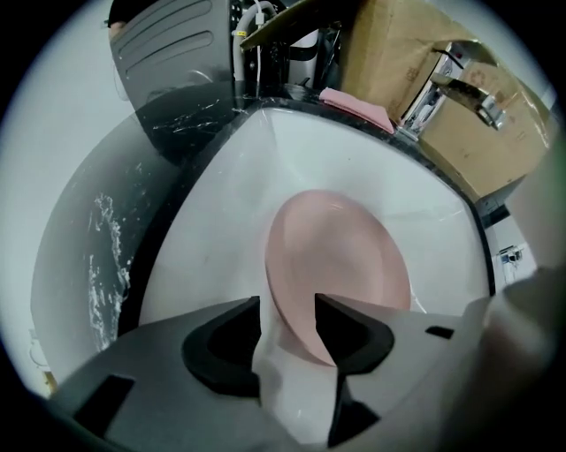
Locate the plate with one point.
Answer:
(340, 257)

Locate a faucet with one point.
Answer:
(442, 89)

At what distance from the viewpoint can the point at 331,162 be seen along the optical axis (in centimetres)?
19.0

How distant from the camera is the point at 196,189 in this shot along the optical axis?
0.246 ft

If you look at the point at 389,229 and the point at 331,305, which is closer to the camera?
the point at 331,305

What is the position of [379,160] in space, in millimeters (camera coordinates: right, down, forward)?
(142, -103, 164)

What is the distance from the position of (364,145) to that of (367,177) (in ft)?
0.188

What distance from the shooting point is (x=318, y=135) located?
0.525ft

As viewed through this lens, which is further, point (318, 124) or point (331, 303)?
point (318, 124)

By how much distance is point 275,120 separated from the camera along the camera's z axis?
0.153m

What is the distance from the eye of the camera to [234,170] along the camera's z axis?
108 millimetres

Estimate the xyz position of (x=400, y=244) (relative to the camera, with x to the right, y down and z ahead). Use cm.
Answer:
(22.9, 3.1, 21.8)

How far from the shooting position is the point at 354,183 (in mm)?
208

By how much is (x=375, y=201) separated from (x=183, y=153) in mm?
283

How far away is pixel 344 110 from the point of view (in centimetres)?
12.7

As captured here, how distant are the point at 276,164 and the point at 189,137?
0.132 meters

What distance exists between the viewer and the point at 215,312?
0.063 m

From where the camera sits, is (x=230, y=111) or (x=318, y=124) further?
(x=318, y=124)

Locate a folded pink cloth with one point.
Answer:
(354,104)

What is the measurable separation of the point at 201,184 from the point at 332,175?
0.637 ft
